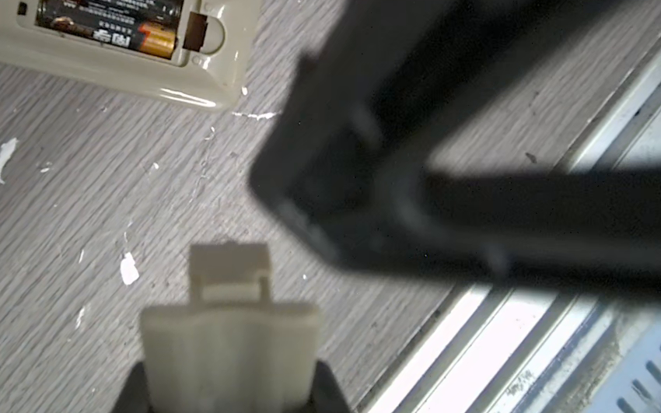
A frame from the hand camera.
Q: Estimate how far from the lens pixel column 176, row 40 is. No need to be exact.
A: 16 centimeters
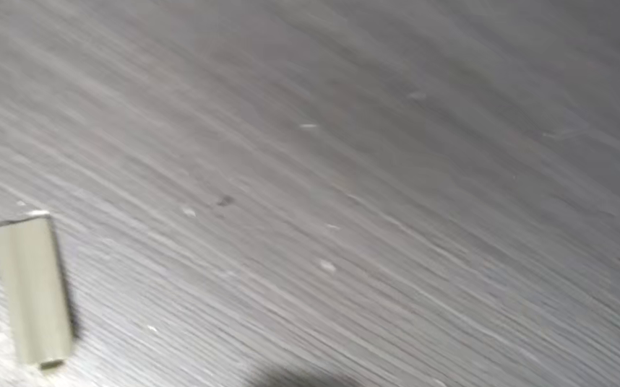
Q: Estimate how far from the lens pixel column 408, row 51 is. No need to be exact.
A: 21 centimeters
